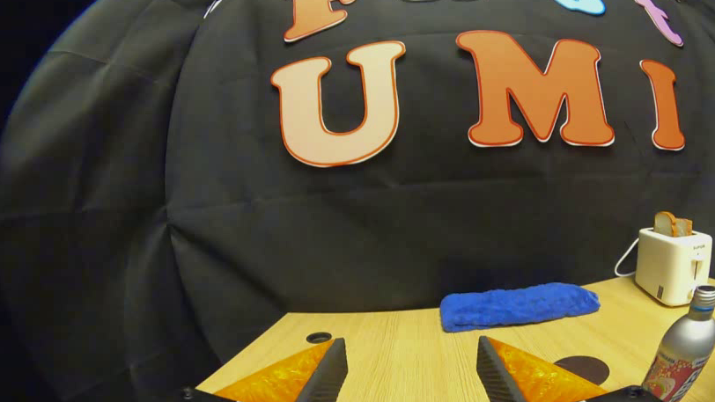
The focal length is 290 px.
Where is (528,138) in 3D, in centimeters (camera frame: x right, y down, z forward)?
(34.0, -15.4, 48.3)

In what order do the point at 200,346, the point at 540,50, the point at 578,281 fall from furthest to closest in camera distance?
the point at 200,346 → the point at 578,281 → the point at 540,50

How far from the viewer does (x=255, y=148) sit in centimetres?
64.1

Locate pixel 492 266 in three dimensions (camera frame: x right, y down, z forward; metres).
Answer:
(0.294, 0.164, 0.550)

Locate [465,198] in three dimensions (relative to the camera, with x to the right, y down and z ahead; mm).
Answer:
(219, -9, 544)

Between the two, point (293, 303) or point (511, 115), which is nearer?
point (511, 115)

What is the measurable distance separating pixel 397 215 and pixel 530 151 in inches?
12.64

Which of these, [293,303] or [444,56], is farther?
[293,303]

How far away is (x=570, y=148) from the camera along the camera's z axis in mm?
459

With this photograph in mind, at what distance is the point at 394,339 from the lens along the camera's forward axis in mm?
491

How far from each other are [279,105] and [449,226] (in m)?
0.510

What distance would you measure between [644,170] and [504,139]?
39.4 centimetres

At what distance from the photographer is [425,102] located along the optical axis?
543mm

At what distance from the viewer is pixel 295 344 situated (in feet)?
1.660

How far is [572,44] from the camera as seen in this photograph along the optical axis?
0.410 m

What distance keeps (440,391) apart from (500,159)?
492 mm

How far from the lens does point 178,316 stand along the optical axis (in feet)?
1.847

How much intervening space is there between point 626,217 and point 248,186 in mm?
918

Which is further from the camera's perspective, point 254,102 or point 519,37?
point 254,102

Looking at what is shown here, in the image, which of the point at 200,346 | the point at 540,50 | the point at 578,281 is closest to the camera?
the point at 540,50

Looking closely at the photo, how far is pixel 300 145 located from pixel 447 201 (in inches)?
13.98

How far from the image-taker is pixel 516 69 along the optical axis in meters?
0.463

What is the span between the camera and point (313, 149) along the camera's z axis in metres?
0.622
